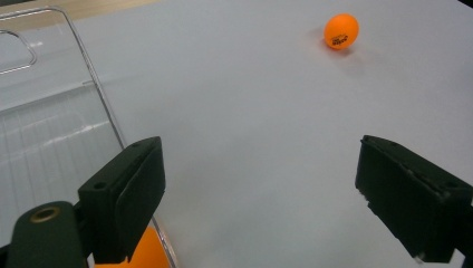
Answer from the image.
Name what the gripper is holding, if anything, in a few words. Nothing, it's empty
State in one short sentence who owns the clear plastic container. The photo can't show who owns it.
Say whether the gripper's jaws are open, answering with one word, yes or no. Yes
please estimate depth for the ball at (340, 31)
A rough figure will do. 0.28m
What gripper opening do I need for the ball at (340, 31)? A rough figure will do. 0.04m
